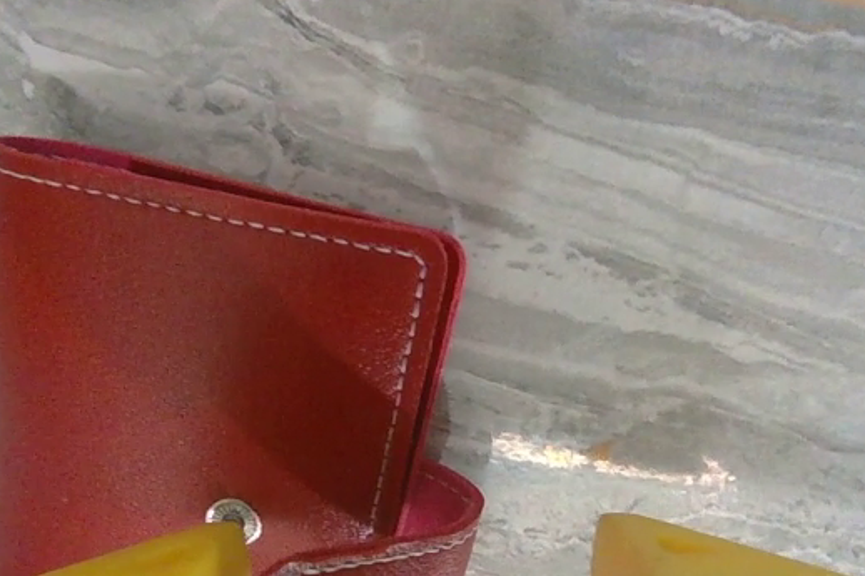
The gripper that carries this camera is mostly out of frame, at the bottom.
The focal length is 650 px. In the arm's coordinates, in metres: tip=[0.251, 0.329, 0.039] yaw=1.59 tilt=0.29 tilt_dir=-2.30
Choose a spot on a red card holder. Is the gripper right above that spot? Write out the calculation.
Red card holder: at (206, 339)
Where the gripper would land: (422, 549)
Gap right in the image: about -0.032 m
Gap up in the image: about 0.030 m
Image right, in the arm's axes = (cos(yaw), sin(yaw)) = (cos(1.59), sin(1.59)) = (-0.019, 1.000)
Image up, in the arm's axes = (-sin(yaw), cos(yaw)) = (-1.000, -0.019)
Move = gap right * image right + gap up * image up = -0.032 * (-0.019, 1.000) + 0.030 * (-1.000, -0.019) = (-0.029, -0.033) m
Goal = tip + move = (0.251, 0.329) + (-0.029, -0.033) = (0.222, 0.296) m
Length of the move = sqrt((-0.029)^2 + (-0.033)^2) = 0.044 m
Lined up (within 0.02 m)? 0.044 >= 0.02, so no
